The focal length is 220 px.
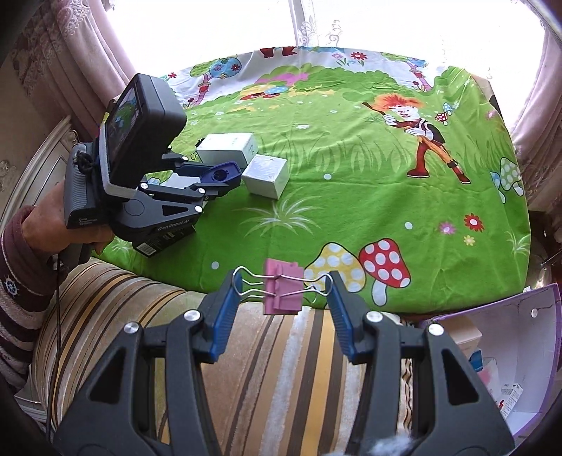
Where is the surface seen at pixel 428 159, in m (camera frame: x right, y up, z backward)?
(0.221, 0.091, -0.270)

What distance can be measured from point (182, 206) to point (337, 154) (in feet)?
0.721

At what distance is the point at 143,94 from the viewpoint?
10.0 cm

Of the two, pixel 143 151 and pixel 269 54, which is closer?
pixel 143 151

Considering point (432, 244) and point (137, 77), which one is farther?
point (432, 244)

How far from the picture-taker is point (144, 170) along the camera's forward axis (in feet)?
0.386

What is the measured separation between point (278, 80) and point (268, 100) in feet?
0.363

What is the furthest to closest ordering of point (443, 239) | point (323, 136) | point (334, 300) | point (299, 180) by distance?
1. point (323, 136)
2. point (299, 180)
3. point (443, 239)
4. point (334, 300)

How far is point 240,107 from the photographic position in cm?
42.8

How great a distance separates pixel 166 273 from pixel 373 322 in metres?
0.252

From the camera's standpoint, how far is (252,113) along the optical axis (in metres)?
0.401

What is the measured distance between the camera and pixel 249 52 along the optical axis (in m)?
0.498

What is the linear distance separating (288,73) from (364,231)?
18.74 inches

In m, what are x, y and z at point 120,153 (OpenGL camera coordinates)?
(-0.099, 0.039, -0.099)

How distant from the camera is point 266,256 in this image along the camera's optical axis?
233 millimetres

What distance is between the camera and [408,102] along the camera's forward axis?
1.181 feet

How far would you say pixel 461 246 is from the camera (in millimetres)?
193

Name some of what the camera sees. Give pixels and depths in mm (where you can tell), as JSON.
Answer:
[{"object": "open purple box", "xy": [509, 350]}, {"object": "striped sofa cushion", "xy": [281, 368], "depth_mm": 117}, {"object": "pink binder clip", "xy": [282, 291], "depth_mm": 113}]
